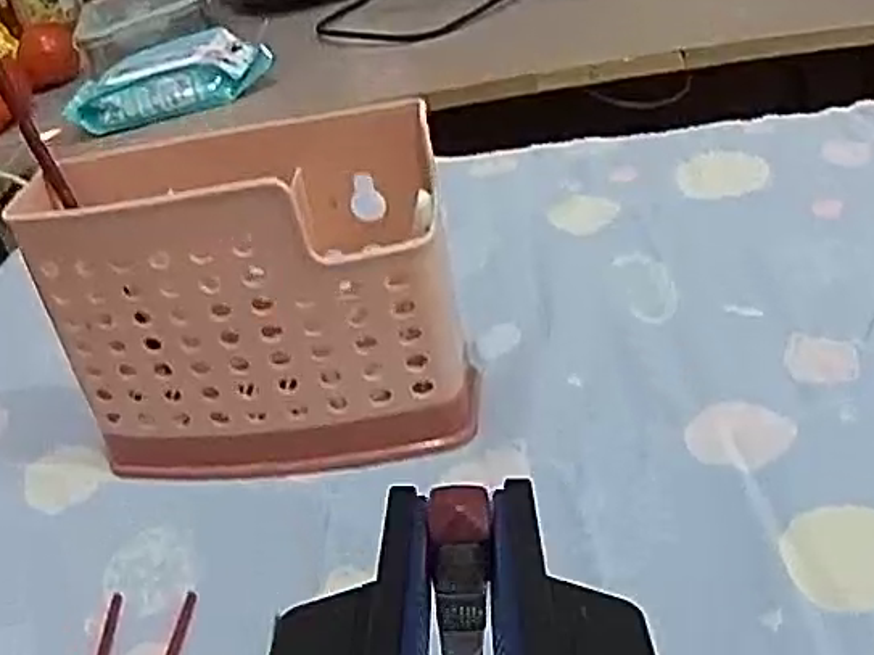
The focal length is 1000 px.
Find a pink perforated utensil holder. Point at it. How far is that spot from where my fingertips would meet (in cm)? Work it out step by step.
Where the fingertips would meet: at (473, 548), depth ≈ 12.9 cm
Pink perforated utensil holder: at (251, 301), depth ≈ 41.2 cm
Forward = object depth − fingertip depth = 41.2 − 12.9 = 28.3 cm
Right of the fingertips ≈ -9.0 cm
Down from the fingertips ≈ -2.4 cm
Distance = √(forward² + right² + down²) = √(28.3² + (-9.0)² + (-2.4)²) = 29.8 cm
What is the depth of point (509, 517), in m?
0.113
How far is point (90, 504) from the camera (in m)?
0.457
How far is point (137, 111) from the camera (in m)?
0.858
